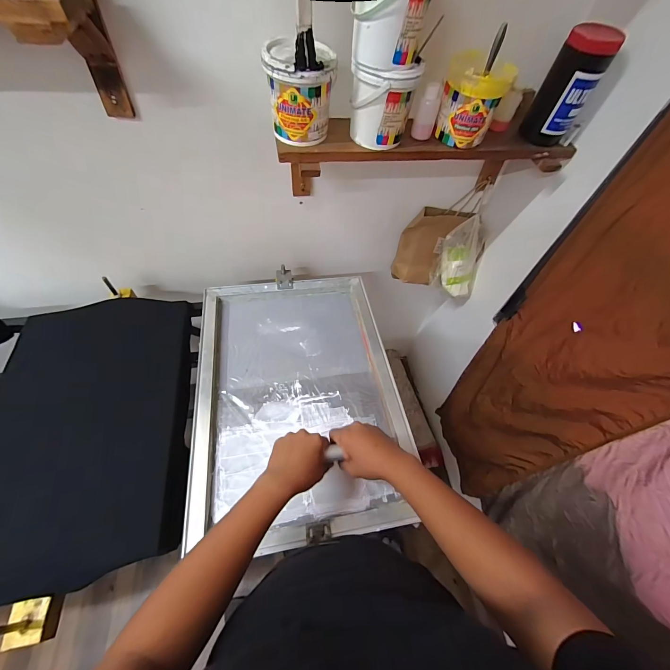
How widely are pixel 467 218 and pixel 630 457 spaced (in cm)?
72.9

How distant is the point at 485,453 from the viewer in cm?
112.4

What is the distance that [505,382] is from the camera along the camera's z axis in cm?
100.4

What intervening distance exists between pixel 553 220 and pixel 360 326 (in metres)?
0.537

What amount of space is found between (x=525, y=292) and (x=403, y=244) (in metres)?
0.394

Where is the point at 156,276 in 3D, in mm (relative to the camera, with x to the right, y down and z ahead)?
(-622, -204, 1086)

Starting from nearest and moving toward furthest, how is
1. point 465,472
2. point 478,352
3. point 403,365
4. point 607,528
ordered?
point 607,528 → point 478,352 → point 465,472 → point 403,365

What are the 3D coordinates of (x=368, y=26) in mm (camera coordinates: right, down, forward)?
(51, -466, 472)

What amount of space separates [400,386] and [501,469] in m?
0.630

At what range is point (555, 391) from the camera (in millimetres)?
821

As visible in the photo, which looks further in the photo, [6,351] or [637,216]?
[6,351]

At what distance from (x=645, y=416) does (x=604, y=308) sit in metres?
0.229

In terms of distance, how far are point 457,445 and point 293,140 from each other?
1.224 metres

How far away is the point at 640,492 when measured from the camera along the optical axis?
2.099 ft

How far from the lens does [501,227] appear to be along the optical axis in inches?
37.20

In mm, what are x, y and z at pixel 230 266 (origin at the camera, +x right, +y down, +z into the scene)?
(-365, -239, 1094)

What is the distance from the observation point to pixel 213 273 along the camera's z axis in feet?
3.618

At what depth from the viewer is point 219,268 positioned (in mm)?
1096

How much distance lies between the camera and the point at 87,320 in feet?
2.815

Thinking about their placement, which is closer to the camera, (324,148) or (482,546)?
(482,546)

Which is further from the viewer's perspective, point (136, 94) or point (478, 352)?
point (478, 352)

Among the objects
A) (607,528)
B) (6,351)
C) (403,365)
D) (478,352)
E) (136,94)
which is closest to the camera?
(136,94)

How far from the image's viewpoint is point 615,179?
615mm
